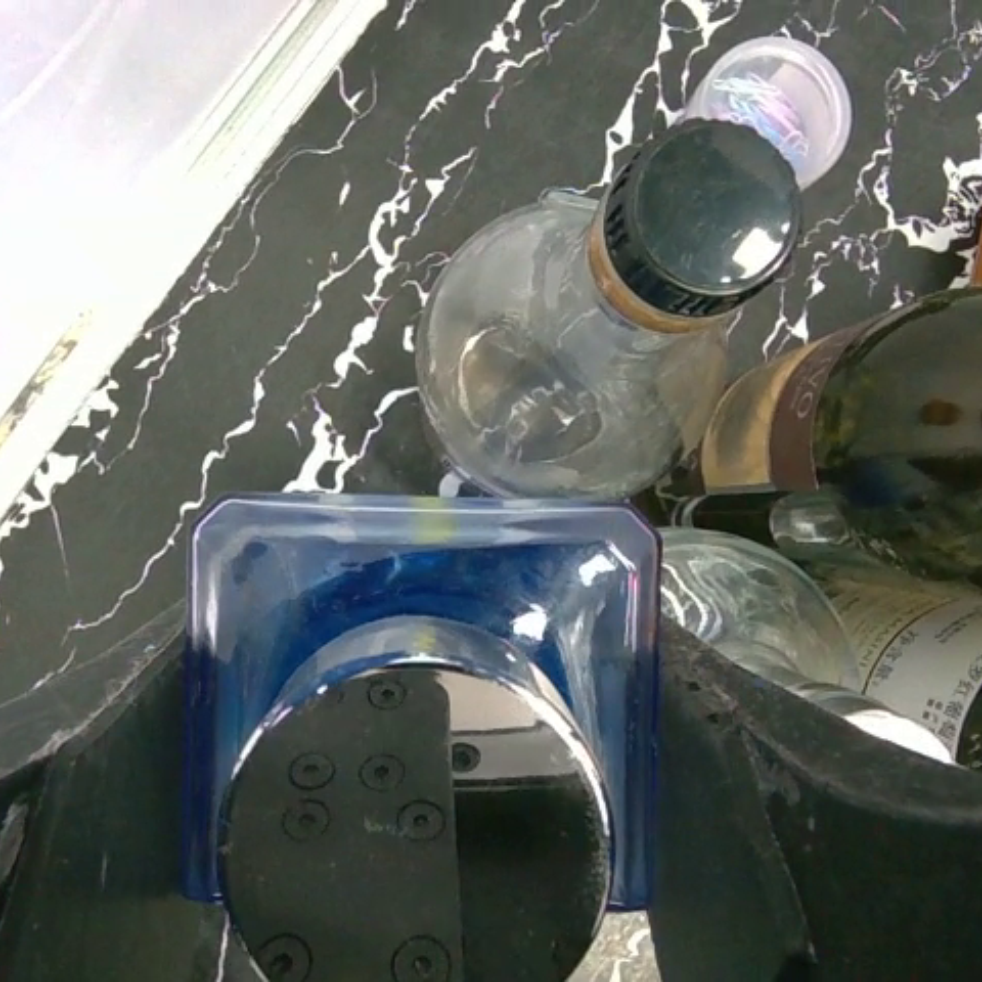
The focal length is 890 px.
Operator: Which is horizontally closer to the image's right edge, the blue bottle at [479, 592] or the dark wine bottle at [960, 440]?
Robot: The dark wine bottle
Operator: If the blue bottle at [479, 592] is pushed straight away from the dark wine bottle at [960, 440], which way does the blue bottle at [479, 592] slide in the image, left or right?
Robot: Left
Operator: A time-of-flight sensor at the camera times light round trips. Which gives the shorter round trip: the dark wine bottle at [960, 440] or the blue bottle at [479, 592]?
Robot: The blue bottle
Operator: If a scanner read this picture from top to bottom, which of the blue bottle at [479, 592] or the dark wine bottle at [960, 440] would get scanned first?
Robot: The dark wine bottle
Operator: If the lens is focused on the blue bottle at [479, 592], should I tell the photographer to turn the focus nearer or farther to sharpen the dark wine bottle at [960, 440]?
Robot: Farther
